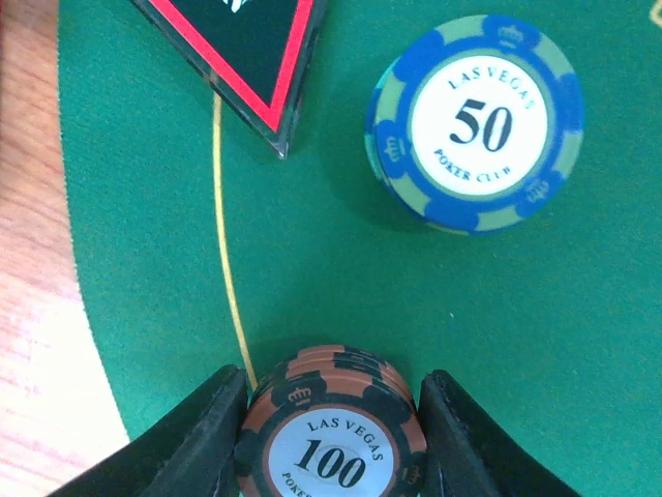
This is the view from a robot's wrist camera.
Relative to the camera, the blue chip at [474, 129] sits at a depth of 7.6 cm.
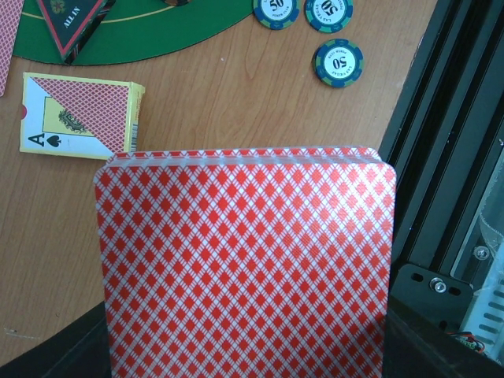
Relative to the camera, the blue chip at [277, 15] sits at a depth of 25.7 cm.
